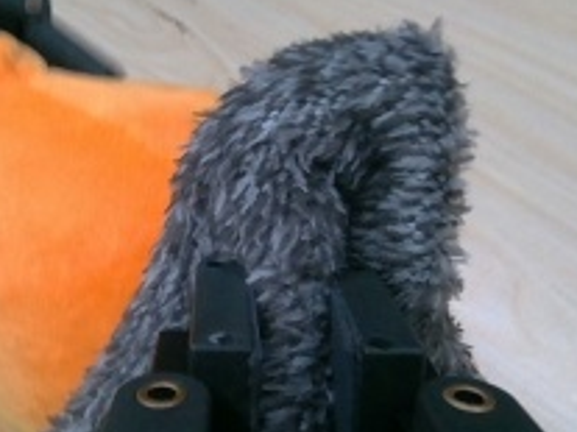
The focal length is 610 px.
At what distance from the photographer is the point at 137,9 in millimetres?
431

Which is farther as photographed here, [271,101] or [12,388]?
[12,388]

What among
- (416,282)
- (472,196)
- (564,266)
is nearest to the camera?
(416,282)

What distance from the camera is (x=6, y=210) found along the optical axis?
12.9cm

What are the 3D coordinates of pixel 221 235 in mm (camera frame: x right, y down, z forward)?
(-10, 3, 91)

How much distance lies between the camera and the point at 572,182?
274 millimetres

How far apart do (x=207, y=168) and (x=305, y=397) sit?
0.123ft

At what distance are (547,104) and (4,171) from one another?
26.3cm

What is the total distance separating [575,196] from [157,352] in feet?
0.765

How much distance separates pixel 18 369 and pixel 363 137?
0.297ft

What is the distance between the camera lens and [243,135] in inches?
3.63

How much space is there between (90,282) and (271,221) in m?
0.060

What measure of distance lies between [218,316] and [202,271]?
1.3 centimetres

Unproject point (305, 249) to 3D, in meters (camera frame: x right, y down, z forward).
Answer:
(0.002, 0.005, 0.088)

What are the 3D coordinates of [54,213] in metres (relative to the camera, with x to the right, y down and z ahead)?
(-0.052, -0.001, 0.130)

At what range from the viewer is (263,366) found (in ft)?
0.266

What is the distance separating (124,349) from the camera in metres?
0.090

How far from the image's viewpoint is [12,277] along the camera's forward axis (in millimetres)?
127

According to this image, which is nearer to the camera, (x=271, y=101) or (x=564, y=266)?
(x=271, y=101)

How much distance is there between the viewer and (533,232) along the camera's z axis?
25.7cm

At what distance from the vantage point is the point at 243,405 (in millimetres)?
71

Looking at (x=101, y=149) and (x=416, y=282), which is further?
(x=101, y=149)

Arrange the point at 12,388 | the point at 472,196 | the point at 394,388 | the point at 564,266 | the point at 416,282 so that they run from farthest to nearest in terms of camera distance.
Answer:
the point at 472,196, the point at 564,266, the point at 12,388, the point at 416,282, the point at 394,388
